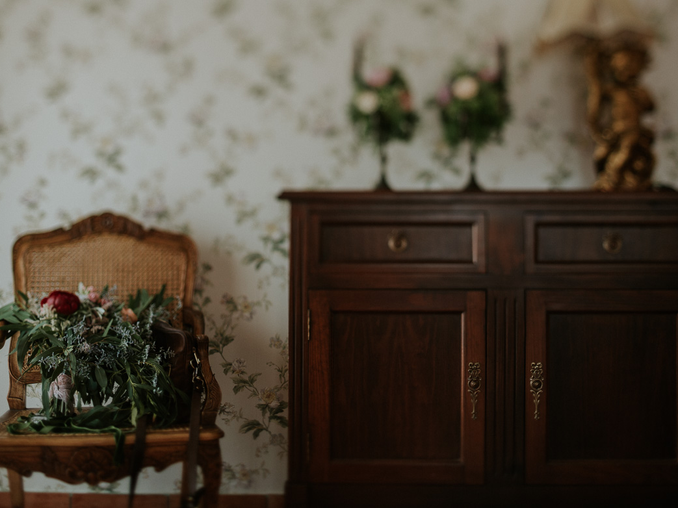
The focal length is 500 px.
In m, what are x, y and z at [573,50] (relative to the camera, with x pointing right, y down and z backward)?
(0.98, -0.85, -2.06)

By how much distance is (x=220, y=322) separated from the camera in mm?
2086

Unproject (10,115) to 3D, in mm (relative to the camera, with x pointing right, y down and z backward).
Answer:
(-1360, -572, -2101)

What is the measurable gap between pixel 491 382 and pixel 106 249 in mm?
1464

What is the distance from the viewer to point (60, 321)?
1.49m

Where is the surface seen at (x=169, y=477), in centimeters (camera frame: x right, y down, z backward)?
(-70, 92, -207)

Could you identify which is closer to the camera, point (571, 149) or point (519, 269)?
point (519, 269)

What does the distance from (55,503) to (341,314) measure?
1506 millimetres

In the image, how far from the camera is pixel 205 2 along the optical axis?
2.08 m

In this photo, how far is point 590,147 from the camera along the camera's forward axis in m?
2.06

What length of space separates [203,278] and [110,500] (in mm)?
971

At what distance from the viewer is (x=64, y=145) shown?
2.10 meters

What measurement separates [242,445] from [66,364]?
0.86 metres

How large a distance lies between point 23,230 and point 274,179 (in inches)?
41.8

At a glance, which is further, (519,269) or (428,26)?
(428,26)

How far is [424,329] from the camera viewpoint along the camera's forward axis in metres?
1.58

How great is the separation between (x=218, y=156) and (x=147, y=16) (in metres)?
0.65

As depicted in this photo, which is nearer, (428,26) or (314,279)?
(314,279)

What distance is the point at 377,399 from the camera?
1577 millimetres

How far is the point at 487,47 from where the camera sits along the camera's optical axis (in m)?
2.07

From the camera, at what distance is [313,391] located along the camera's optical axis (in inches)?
61.9
